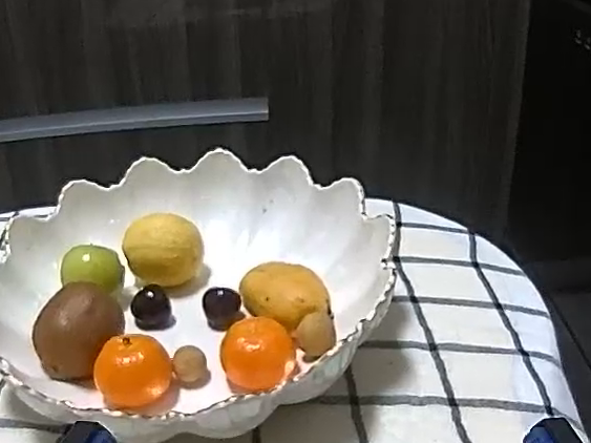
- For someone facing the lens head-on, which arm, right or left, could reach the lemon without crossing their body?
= right
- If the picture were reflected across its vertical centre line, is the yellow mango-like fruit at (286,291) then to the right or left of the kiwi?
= left
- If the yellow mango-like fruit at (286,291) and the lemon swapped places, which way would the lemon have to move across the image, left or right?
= right
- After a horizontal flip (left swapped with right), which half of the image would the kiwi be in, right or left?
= right
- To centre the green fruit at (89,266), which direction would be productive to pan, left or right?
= left
